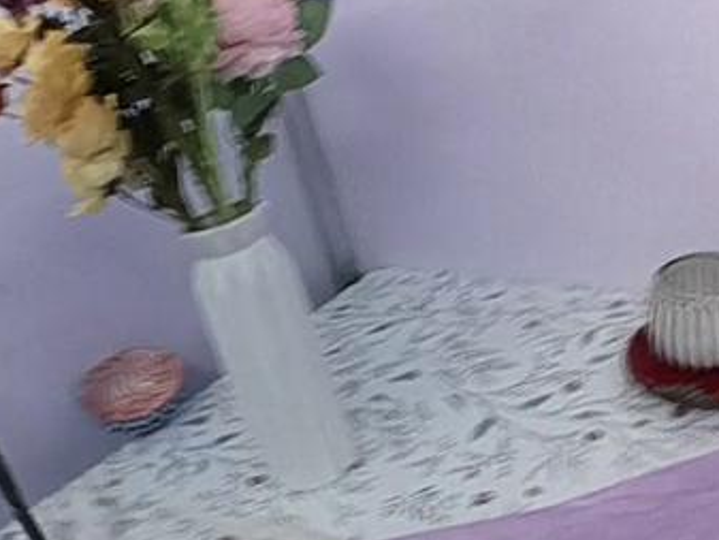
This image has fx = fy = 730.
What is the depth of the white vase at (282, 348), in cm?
56.9
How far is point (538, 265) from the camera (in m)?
0.80
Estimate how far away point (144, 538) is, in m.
0.59
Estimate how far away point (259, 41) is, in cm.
43.7
